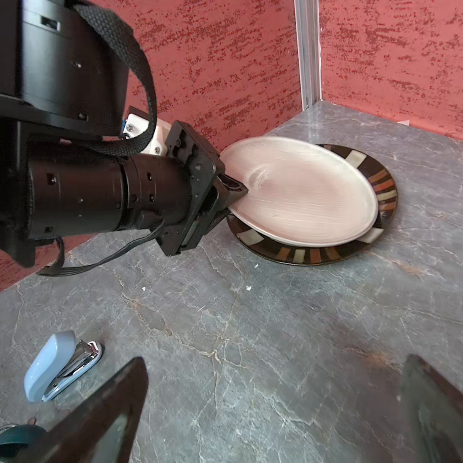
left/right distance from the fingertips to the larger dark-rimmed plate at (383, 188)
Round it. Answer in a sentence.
Relative to the jaws, the side-to-side position of the larger dark-rimmed plate at (383, 188) is 0.15 meters right.

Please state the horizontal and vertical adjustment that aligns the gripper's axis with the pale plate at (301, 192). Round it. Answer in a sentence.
It's 0.05 meters right and 0.03 meters down in the gripper's frame.

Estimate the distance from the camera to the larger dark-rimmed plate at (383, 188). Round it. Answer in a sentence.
Measured from the camera, the larger dark-rimmed plate at (383, 188) is 0.34 meters away.

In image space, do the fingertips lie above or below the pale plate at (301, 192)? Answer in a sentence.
In the photo, the fingertips are below the pale plate at (301, 192).

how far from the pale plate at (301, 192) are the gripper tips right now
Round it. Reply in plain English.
Straight-line range from the fingertips to the pale plate at (301, 192): 0.28 meters.

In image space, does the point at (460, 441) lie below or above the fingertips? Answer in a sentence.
In the picture, the point at (460, 441) is below the fingertips.

